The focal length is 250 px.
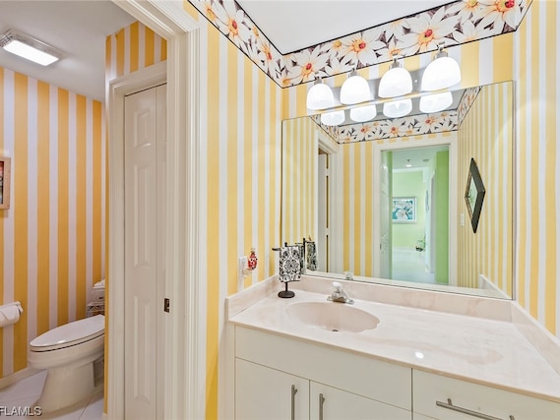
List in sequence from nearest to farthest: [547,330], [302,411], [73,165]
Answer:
[547,330] → [302,411] → [73,165]

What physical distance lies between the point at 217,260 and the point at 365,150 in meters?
1.12

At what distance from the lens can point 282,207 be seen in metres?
1.74

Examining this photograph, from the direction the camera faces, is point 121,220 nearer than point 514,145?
No

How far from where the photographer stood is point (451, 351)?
0.90 m

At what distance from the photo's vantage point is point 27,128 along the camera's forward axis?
218 centimetres

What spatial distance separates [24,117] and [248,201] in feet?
7.13

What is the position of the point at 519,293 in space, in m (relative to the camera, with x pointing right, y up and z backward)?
(1.06, -0.37, -1.07)

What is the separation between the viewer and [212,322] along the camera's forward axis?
3.79ft

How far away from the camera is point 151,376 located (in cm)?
144

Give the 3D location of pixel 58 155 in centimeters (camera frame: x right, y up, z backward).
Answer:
(-198, 49, -237)

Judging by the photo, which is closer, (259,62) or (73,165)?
(259,62)

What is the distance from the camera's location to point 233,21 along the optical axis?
130 cm

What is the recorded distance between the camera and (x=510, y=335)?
3.27 ft

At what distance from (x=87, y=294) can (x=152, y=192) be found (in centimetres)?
186

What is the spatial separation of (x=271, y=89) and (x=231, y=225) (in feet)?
3.10

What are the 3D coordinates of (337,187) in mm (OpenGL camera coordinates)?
(392, 153, -1692)

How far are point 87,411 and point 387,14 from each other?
3.08m

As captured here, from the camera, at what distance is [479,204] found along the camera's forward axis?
4.14ft

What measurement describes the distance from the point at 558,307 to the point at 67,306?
3329 millimetres

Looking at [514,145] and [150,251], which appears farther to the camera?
[150,251]

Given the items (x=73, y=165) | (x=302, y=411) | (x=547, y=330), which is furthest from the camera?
(x=73, y=165)

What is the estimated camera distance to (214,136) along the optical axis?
1166 millimetres
